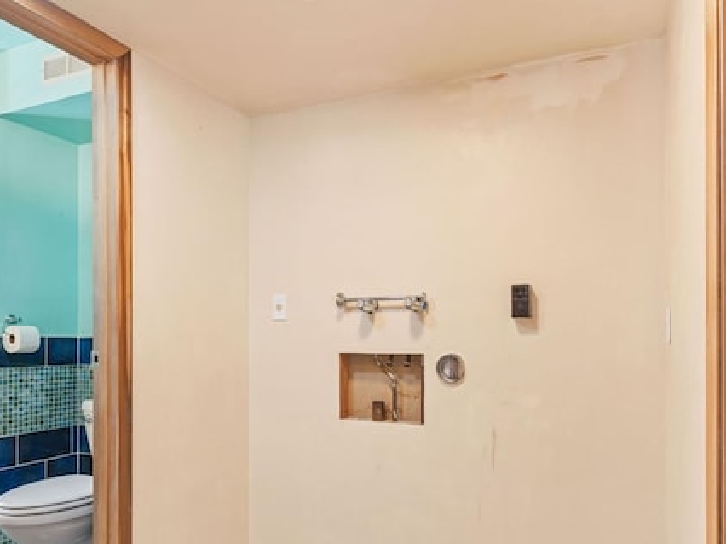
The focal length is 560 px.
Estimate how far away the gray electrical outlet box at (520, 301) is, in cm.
208.8
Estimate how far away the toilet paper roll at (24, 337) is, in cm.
274.4
